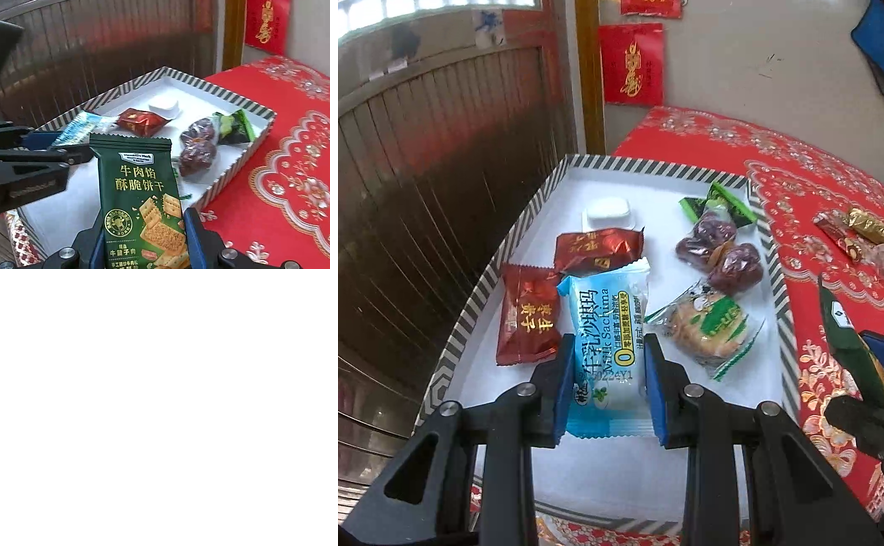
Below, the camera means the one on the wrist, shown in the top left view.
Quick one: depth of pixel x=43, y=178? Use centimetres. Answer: Pixel x=43, y=178 sits about 10.7 cm away.
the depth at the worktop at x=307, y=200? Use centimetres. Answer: 20.6 cm.
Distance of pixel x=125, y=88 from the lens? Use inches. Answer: Depth: 13.7 in.
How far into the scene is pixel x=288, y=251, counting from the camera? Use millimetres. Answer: 161 mm from the camera.
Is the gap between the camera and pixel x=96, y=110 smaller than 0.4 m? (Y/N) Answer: Y
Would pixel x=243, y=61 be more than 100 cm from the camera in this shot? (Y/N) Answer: N
